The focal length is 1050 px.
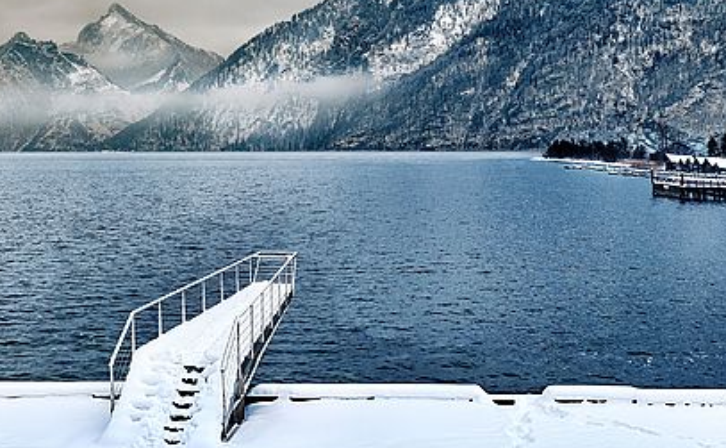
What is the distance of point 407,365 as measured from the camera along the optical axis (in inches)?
1787

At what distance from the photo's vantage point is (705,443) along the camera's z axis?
2263cm

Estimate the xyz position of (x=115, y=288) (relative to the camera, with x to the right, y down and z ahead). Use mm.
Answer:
(-15469, 4066, 64163)

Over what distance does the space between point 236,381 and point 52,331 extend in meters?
29.4

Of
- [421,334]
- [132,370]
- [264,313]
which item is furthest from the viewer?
[421,334]

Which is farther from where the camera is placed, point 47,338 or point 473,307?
point 473,307

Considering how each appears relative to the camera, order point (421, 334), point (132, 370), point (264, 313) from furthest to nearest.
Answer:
point (421, 334) → point (264, 313) → point (132, 370)

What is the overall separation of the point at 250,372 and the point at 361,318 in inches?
1097

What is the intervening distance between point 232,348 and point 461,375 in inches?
787

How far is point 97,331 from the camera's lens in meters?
50.7

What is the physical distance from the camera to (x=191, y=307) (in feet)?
174

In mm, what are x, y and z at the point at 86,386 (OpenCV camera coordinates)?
(-7094, 4194, 26392)

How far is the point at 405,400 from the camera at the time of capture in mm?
25568

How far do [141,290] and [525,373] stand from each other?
27808 mm

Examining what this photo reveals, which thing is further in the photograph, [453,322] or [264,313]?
[453,322]

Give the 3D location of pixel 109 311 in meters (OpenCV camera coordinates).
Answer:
(-13.82, 4.82, 56.11)

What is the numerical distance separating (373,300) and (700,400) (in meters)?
35.8

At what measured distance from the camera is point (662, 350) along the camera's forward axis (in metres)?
49.7

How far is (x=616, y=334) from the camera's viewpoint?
5342cm

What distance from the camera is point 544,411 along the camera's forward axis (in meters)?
25.0

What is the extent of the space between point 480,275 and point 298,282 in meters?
13.4

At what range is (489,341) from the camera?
167 ft

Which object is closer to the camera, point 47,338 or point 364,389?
point 364,389
